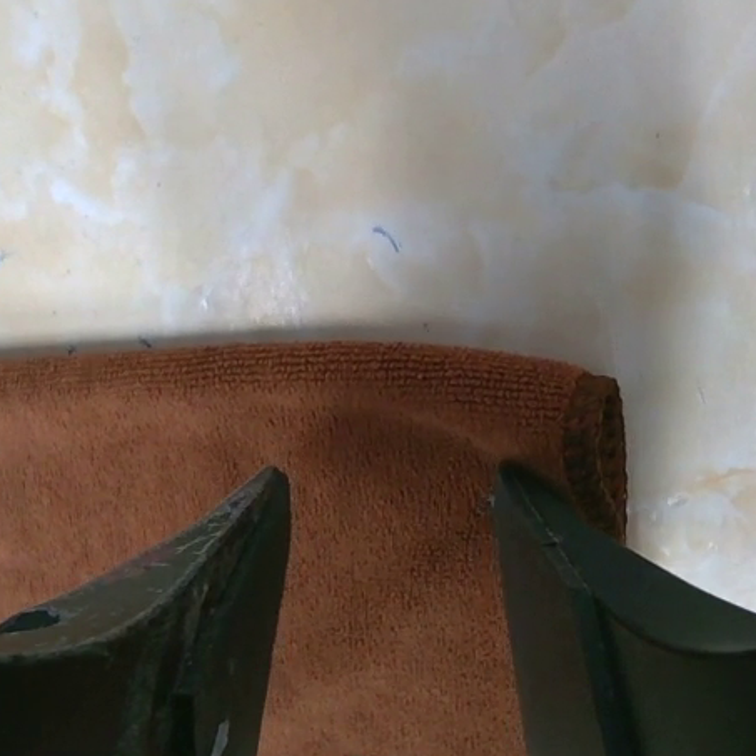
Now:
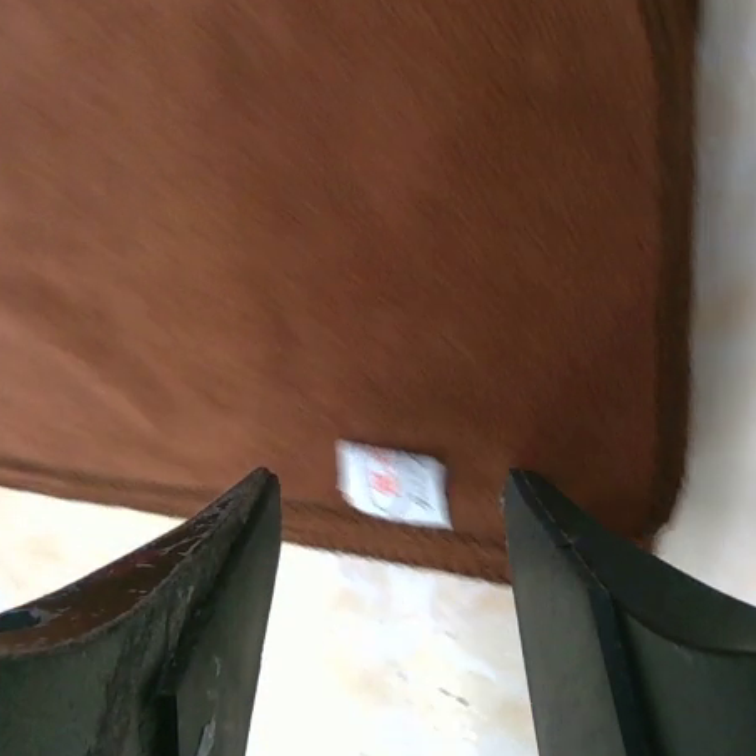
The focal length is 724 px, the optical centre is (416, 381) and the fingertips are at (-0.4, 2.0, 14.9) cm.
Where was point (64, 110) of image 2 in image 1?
[71, 490]
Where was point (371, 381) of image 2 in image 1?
[364, 716]
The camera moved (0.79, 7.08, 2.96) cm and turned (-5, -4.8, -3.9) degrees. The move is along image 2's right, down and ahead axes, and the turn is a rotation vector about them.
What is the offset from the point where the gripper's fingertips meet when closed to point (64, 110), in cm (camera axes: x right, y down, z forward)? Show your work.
Same point in image 1: (71, 490)
Lens distortion: small
With the camera's turn undone = (71, 490) rotated by (5, 4.8, 3.9) degrees = (141, 403)
Disparity in y = 403 - 110 = 293 px
Pixels from centre = 403 - 381 = 22 px
Depth = (focal length * move down - pixels from centre * move ahead) / disparity = (724 * 7.08 - 22 * 2.96) / 293 = (5125.92 - 65.12) / 293 = 5060.8 / 293 = 17.3 cm
Right of the camera = (x - centre x) * depth / focal length = (64 - 416) * 17.3 / 724 = -8.4 cm
Down from the camera = (y - centre y) * depth / focal length = (110 - 381) * 17.3 / 724 = -6.5 cm
From the fingertips = (right, down, depth) - fingertips = (-8.4, -6.5, 17.3) - (-0.4, 2.0, 14.9) = (-8.0, -8.5, 2.4) cm
Would the fingertips close on that exact spot? no
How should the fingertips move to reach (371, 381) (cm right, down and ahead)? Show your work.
Same point in image 1: (364, 716)
Lens distortion: small
With the camera's turn undone = (364, 716) rotated by (5, 4.8, 3.9) degrees = (406, 639)
Disparity in y = 639 - 381 = 258 px
Pixels from centre = 639 - 381 = 258 px
Depth = (focal length * move down - pixels from centre * move ahead) / disparity = (724 * 7.08 - 258 * 2.96) / 258 = (5125.92 - 763.68) / 258 = 4362.24 / 258 = 16.9 cm
Right of the camera = (x - centre x) * depth / focal length = (371 - 416) * 16.9 / 724 = -1.1 cm
Down from the camera = (y - centre y) * depth / focal length = (381 - 381) * 16.9 / 724 = 0.0 cm
From the fingertips = (right, down, depth) - fingertips = (-1.1, 0.0, 16.9) - (-0.4, 2.0, 14.9) = (-0.7, -2.0, 2.0) cm
Would the fingertips close on that exact spot? no
